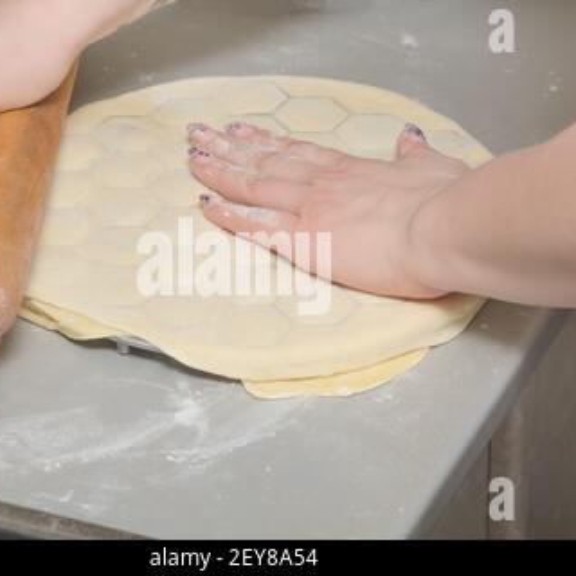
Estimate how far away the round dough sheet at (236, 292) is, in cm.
108.3
